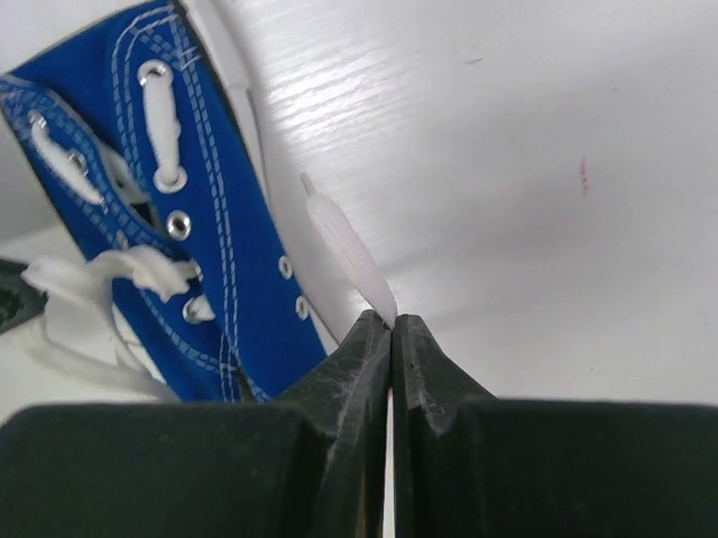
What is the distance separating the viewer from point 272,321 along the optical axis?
173mm

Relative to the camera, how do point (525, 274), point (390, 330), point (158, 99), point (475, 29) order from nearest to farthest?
point (390, 330)
point (158, 99)
point (475, 29)
point (525, 274)

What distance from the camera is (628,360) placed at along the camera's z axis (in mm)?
215

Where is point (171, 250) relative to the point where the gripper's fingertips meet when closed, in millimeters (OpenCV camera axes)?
(-72, -24, 15)

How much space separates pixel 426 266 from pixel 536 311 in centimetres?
5.4

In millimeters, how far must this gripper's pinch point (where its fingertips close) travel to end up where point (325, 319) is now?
79

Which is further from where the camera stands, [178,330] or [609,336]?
[609,336]

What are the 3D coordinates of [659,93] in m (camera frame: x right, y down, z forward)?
(0.121, -0.071, 0.184)

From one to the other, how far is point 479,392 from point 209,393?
12.4 cm

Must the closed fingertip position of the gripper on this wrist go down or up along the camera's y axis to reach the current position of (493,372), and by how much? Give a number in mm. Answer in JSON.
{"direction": "down", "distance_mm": 31}

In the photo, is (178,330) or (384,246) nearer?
(178,330)

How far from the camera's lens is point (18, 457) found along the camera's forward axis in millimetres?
34

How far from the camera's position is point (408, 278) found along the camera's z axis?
8.46 inches

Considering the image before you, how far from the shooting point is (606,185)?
0.196 m

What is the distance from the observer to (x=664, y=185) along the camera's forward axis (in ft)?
0.634

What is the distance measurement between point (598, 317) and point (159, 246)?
0.598 ft

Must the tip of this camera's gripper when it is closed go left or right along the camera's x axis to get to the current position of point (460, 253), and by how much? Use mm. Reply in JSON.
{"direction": "right", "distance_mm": 34}

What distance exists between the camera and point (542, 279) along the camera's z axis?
8.23 inches

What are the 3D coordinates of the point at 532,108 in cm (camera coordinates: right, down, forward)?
(7.1, -6.6, 19.1)

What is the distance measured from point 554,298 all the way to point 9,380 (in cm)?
26.3

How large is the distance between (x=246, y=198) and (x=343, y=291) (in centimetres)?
6.8

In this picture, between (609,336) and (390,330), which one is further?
(609,336)

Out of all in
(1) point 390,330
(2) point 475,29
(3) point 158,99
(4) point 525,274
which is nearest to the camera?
(1) point 390,330

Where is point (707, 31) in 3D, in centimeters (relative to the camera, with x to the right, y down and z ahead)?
(13.7, -9.3, 17.7)

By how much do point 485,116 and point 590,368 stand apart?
125 millimetres

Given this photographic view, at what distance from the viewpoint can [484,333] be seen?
0.218 meters

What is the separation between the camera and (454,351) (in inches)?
8.73
